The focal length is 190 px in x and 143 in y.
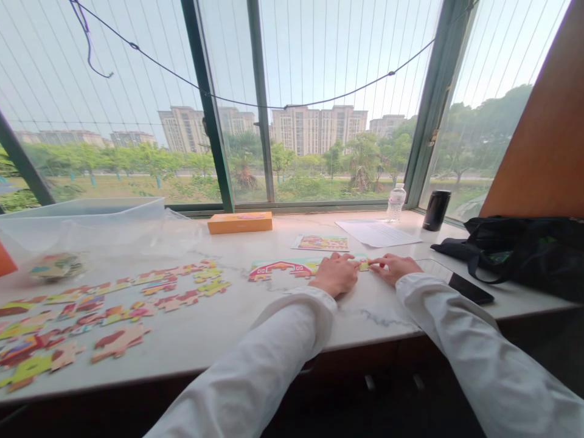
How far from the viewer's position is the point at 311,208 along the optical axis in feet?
3.410

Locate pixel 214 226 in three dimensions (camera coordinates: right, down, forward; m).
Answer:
(-0.273, 0.036, 0.730)

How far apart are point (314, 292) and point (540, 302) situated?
0.450m

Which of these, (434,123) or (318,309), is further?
(434,123)

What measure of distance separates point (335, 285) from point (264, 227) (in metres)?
0.463

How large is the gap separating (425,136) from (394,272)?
909 millimetres

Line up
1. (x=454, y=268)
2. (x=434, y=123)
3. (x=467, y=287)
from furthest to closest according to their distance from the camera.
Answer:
1. (x=434, y=123)
2. (x=454, y=268)
3. (x=467, y=287)

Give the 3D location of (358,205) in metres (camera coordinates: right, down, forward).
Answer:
(0.391, -0.103, 1.077)

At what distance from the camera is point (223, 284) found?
1.461ft

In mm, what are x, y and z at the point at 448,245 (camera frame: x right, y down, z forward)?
(449, 103, 505)

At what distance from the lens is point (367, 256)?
0.531 meters

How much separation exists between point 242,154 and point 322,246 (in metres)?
7.438

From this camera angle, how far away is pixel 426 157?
0.892 meters

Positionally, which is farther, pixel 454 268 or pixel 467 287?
pixel 454 268

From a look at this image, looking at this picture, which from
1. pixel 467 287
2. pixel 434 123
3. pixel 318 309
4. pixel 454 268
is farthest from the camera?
pixel 434 123

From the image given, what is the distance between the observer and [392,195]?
0.786 meters

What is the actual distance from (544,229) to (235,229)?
850mm

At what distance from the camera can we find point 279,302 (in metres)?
0.314

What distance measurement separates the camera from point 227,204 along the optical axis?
0.923 meters

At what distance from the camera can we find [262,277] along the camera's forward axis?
1.517 ft

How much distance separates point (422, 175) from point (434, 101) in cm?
42.4

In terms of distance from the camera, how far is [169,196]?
17.995 feet
